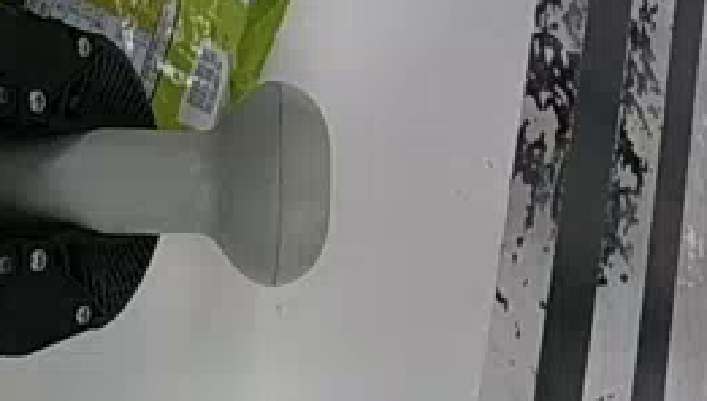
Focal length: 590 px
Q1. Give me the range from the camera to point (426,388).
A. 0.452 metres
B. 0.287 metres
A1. A

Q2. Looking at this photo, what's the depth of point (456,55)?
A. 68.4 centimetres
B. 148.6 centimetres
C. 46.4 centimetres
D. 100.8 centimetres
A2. C

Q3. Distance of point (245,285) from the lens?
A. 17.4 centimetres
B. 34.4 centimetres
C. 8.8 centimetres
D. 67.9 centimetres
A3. B

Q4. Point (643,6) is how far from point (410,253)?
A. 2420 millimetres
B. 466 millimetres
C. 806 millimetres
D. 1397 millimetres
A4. A

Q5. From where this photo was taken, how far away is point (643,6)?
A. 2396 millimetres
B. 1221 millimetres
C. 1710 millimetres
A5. A

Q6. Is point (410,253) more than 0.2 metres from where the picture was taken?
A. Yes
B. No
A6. A

